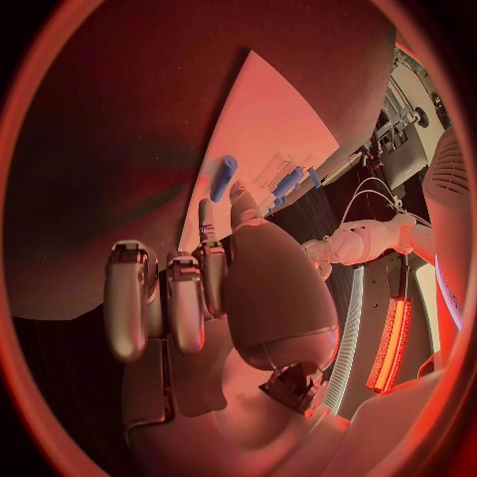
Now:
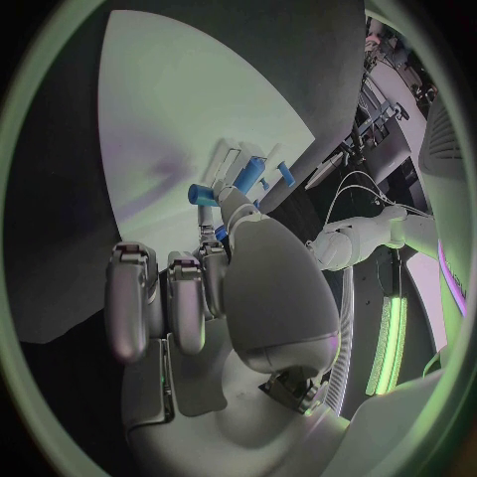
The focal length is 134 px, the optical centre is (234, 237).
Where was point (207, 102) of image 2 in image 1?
[279, 128]
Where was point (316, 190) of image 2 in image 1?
[332, 187]
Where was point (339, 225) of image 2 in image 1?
[353, 225]
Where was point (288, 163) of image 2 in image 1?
[316, 167]
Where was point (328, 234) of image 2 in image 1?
[343, 231]
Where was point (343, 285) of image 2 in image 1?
[352, 285]
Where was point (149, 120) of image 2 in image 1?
[243, 136]
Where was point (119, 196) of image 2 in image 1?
[201, 186]
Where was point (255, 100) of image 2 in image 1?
[306, 126]
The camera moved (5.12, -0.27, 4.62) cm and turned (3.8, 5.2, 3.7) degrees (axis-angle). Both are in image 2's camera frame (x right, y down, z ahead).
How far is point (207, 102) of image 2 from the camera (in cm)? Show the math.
Same point in image 1: (279, 128)
Lens distortion: too large to triangulate
Depth by eye: about 8.2 cm
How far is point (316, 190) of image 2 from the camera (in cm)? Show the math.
Same point in image 1: (332, 187)
Lens distortion: too large to triangulate
Depth by eye: about 229.2 cm
